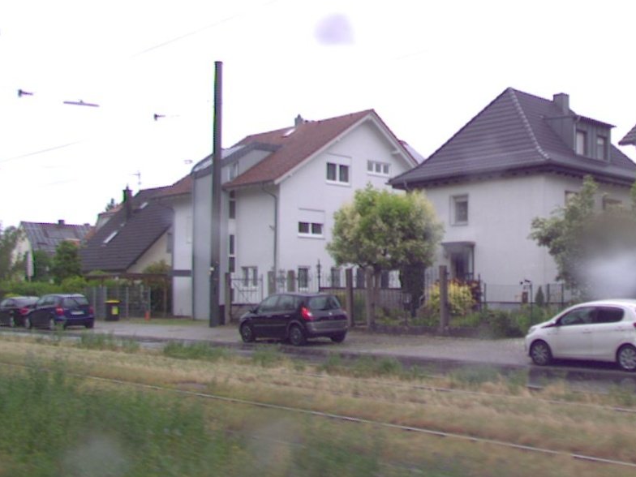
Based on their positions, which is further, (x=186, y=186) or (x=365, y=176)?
(x=186, y=186)

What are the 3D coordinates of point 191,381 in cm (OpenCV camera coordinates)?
(-216, 247, 1492)

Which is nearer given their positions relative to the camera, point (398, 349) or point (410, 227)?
point (398, 349)

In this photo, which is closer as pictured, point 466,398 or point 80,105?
point 466,398

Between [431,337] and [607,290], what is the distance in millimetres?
7175

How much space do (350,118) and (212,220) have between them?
921cm

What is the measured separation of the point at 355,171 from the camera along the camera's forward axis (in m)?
45.3

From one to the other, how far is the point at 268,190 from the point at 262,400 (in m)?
31.2

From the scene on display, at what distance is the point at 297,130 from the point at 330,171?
21.5ft

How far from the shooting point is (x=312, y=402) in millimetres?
11458

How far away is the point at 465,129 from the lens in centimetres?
3810

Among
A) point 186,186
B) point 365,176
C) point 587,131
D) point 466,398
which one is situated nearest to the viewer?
point 466,398

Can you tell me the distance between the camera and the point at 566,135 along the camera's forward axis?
35.8 meters

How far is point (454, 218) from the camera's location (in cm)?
3661

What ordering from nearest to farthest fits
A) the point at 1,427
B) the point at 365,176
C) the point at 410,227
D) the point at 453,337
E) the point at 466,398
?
the point at 1,427, the point at 466,398, the point at 453,337, the point at 410,227, the point at 365,176

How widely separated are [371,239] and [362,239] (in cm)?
38

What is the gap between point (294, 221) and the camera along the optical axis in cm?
4257

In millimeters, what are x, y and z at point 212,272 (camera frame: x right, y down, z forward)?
(-5336, 1763, 44386)

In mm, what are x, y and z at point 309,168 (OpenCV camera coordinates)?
(-303, -3543, 43342)

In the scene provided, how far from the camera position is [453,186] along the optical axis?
120 ft

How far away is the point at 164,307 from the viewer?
47703 millimetres

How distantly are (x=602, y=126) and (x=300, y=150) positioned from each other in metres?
16.6

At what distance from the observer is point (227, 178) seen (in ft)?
147
